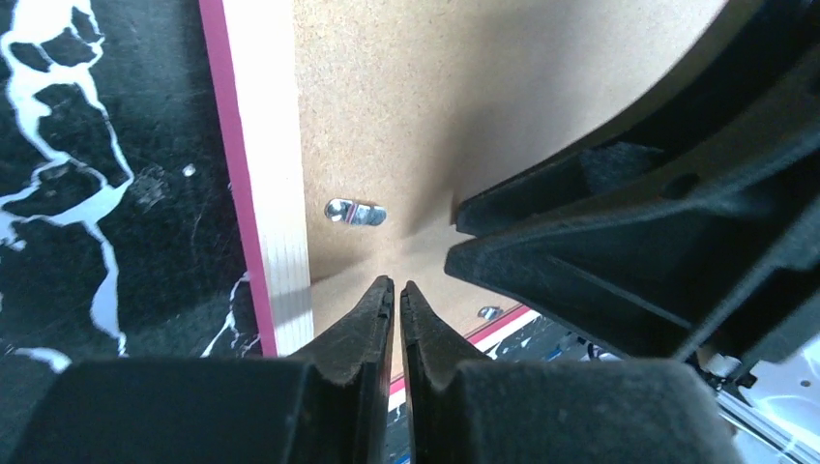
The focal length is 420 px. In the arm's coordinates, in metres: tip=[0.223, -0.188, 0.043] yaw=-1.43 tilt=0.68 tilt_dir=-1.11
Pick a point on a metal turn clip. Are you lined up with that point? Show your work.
Metal turn clip: at (355, 211)
Going straight down, the gripper lands at: (368, 259)
Error right in the image: about -0.004 m
Error up in the image: about 0.025 m
Image right, in the arm's axes = (cos(yaw), sin(yaw)) = (cos(-1.43), sin(-1.43)) = (0.140, -0.990)
Image up, in the arm's axes = (-sin(yaw), cos(yaw)) = (0.990, 0.140)
Move = error right * image right + error up * image up = -0.004 * (0.140, -0.990) + 0.025 * (0.990, 0.140) = (0.024, 0.007) m
Goal = tip + move = (0.223, -0.188) + (0.024, 0.007) = (0.247, -0.181) m
Distance to move = sqrt(0.024^2 + 0.007^2) = 0.025 m
Lined up (within 0.02 m)? 0.025 >= 0.02, so no
